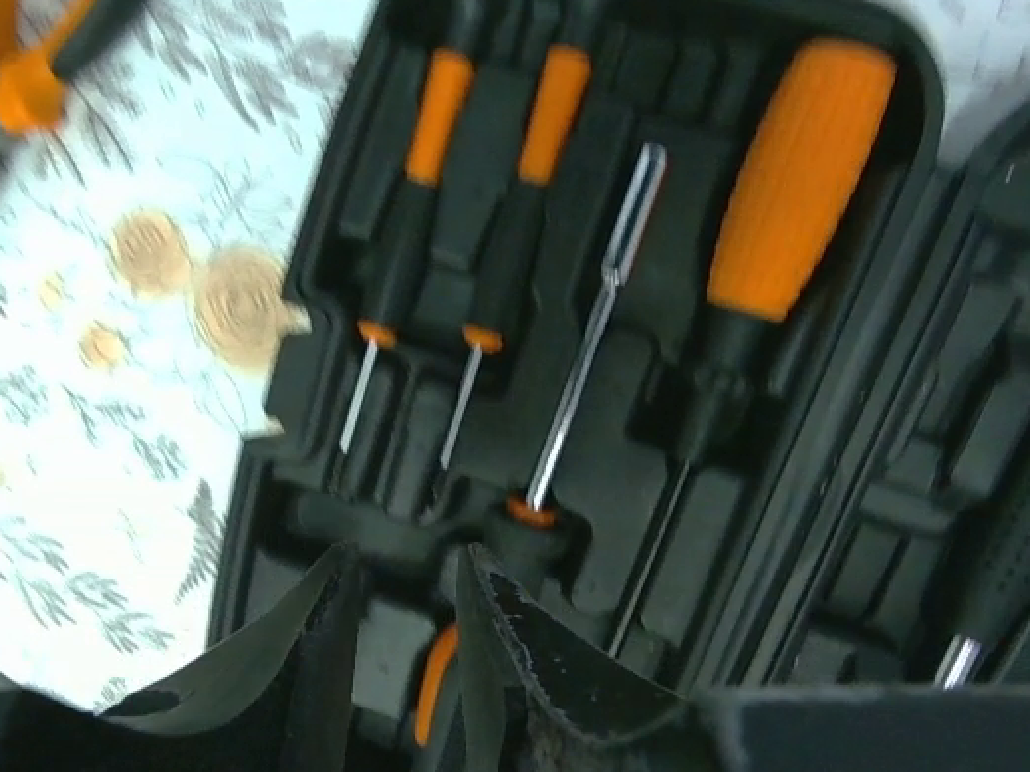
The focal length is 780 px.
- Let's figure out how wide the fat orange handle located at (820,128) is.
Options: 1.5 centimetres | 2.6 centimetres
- 2.6 centimetres
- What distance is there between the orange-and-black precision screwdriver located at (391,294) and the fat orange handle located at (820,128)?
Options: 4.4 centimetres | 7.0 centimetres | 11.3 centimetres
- 11.3 centimetres
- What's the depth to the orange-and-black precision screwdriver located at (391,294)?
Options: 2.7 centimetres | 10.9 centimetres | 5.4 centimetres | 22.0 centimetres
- 22.0 centimetres
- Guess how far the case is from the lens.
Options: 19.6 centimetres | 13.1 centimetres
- 19.6 centimetres
